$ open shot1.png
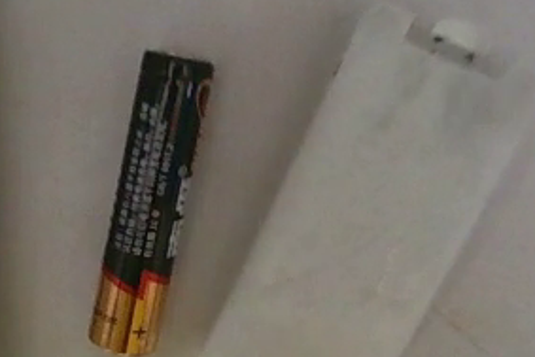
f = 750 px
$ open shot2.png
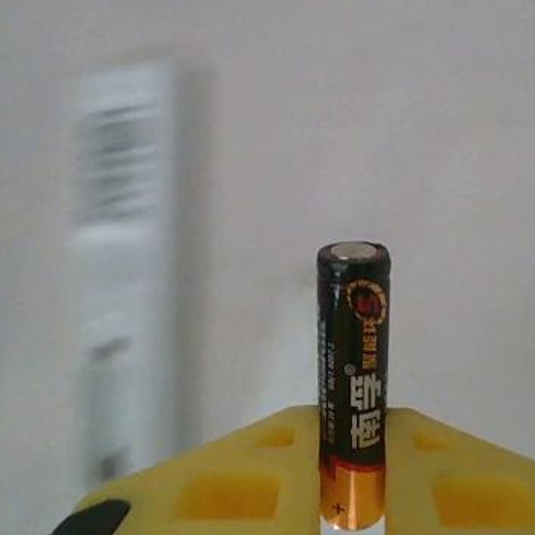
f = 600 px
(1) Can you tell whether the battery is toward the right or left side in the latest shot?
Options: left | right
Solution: right
